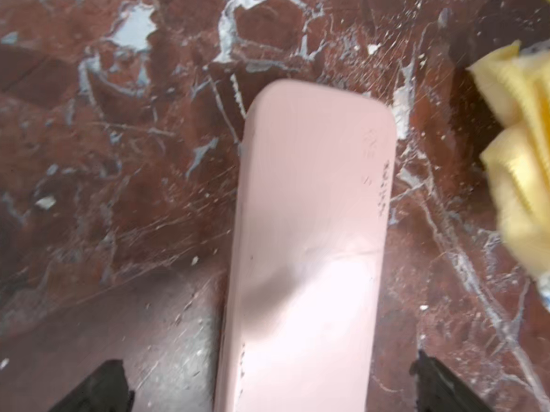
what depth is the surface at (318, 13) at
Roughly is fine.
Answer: The depth is 159 mm.
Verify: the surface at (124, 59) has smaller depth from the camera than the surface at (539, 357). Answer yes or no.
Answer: Yes
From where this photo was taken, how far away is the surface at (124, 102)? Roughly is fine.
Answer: The surface at (124, 102) sits about 135 mm away.
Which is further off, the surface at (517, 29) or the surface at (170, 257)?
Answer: That's the surface at (517, 29).
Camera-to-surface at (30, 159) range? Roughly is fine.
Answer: 127 mm, roughly.
